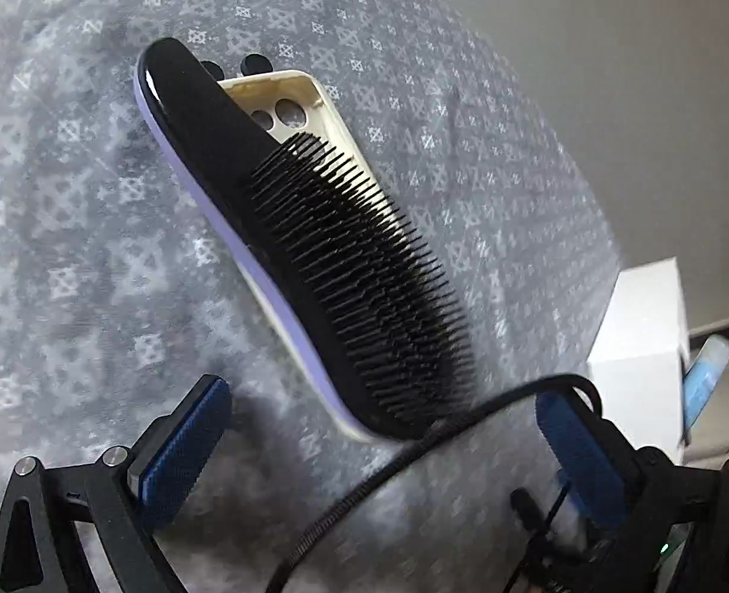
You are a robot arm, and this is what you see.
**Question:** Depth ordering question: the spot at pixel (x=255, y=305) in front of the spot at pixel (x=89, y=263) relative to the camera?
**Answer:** No

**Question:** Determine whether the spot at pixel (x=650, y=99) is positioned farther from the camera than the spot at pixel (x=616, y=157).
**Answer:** No

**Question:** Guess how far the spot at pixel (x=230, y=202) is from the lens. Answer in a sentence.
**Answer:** The distance from the camera to the spot at pixel (x=230, y=202) comes out to 0.10 m.

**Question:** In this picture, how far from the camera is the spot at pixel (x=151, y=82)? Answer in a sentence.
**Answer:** The camera is separated from the spot at pixel (x=151, y=82) by 0.09 m.

